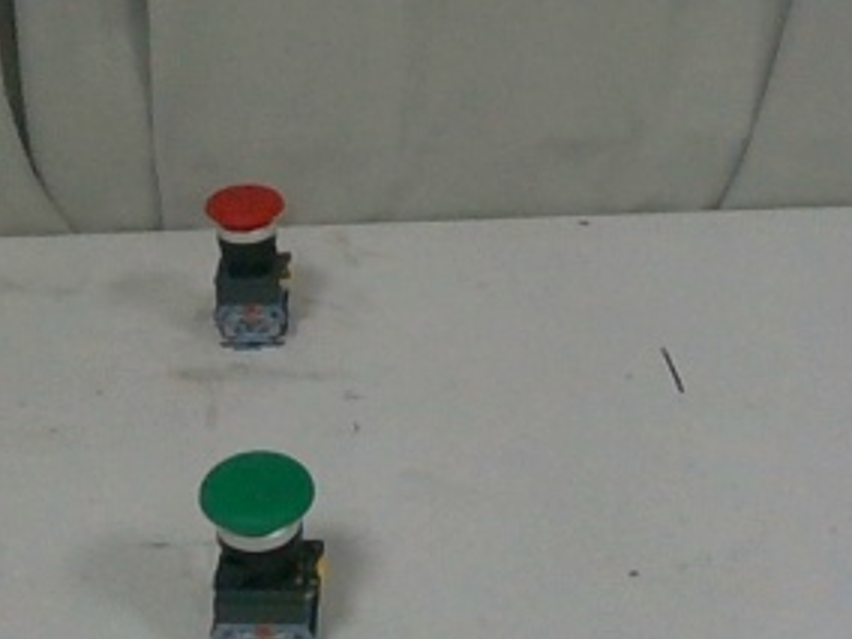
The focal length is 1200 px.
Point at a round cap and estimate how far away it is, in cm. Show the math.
Pixel: (256, 493)
Edge pixels: (219, 527), (300, 466)
Size in the image = sqrt((300 - 219)^2 + (527 - 466)^2) = 101 px
Physical size: about 3.5 cm
Distance from the camera = focal length * physical size / size in the image = 1200 * 3.5 / 101 = 41.6 cm
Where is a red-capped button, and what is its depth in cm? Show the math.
Pixel: (244, 208)
Edge pixels: (209, 215), (283, 200)
Size in the image = sqrt((283 - 209)^2 + (215 - 200)^2) = 76 px
Physical size: about 3.7 cm
Distance from the camera = focal length * physical size / size in the image = 1200 * 3.7 / 76 = 58.4 cm
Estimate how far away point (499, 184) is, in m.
0.71
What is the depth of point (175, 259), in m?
0.69
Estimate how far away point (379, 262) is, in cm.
68.4
